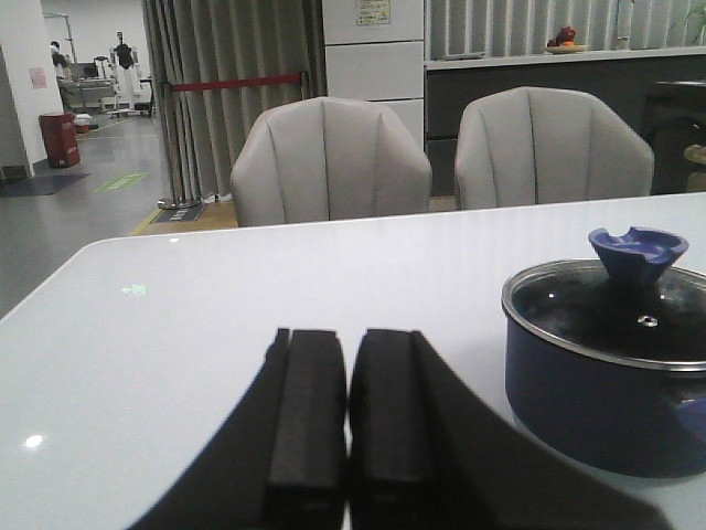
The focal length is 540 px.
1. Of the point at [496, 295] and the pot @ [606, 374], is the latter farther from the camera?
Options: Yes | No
No
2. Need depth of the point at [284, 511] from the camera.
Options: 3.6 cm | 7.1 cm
7.1 cm
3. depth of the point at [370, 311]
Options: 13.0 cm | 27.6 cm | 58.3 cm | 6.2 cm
58.3 cm
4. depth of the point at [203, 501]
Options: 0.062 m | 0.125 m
0.062 m
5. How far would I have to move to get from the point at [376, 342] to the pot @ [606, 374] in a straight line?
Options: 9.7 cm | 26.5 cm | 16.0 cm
26.5 cm
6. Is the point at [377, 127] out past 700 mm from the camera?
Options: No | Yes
Yes
